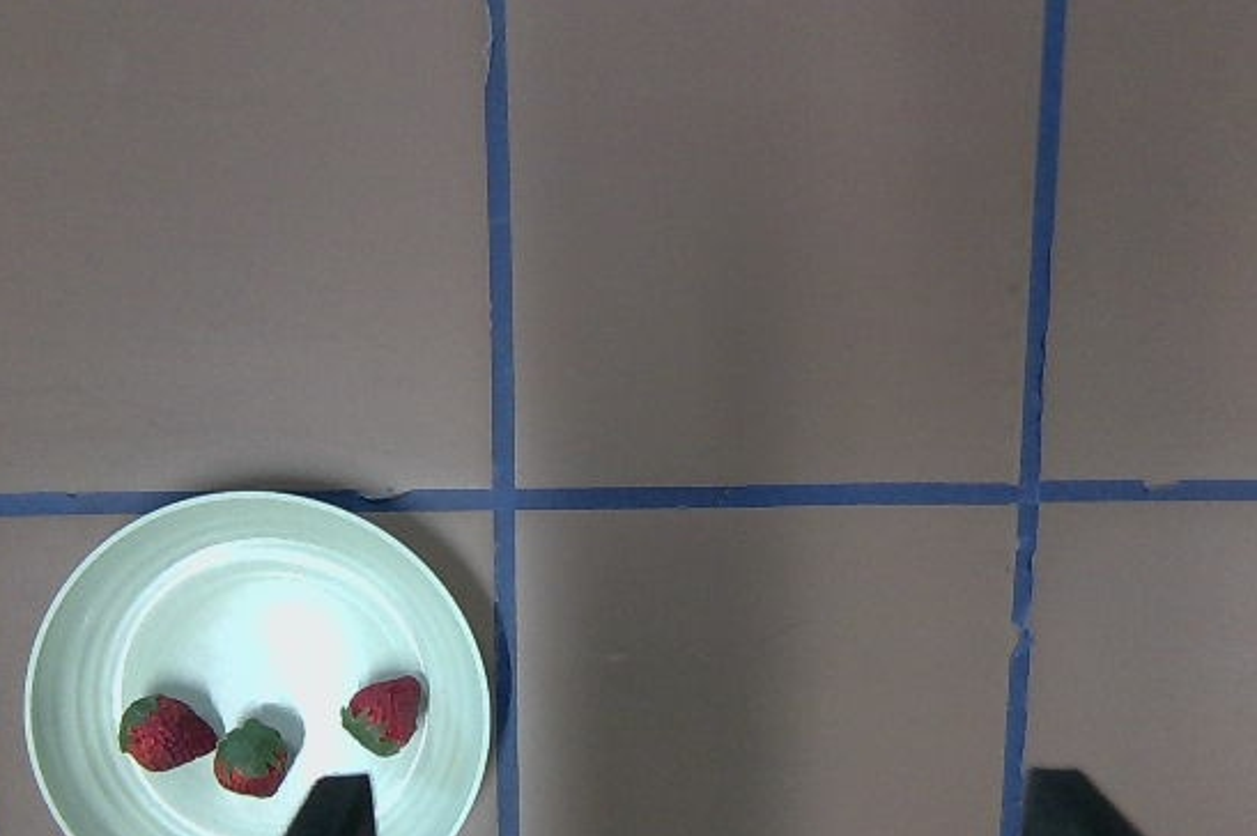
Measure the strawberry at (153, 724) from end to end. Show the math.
True size ≈ 3.5 cm
Edge pixels: (132, 703), (190, 762)
Size in the image = √((190 - 132)² + (762 - 703)²) = 83 px
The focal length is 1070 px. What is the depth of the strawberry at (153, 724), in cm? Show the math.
Distance from the camera = focal length · true size / size in the image = 1070 · 3.5 / 83 = 45.1 cm
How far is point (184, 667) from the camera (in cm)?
47.3
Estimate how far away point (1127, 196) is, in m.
0.473
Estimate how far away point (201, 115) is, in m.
0.448
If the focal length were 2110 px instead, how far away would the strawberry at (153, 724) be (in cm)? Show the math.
Distance from the camera = focal length · true size / size in the image = 2110 · 3.5 / 83 = 89.0 cm
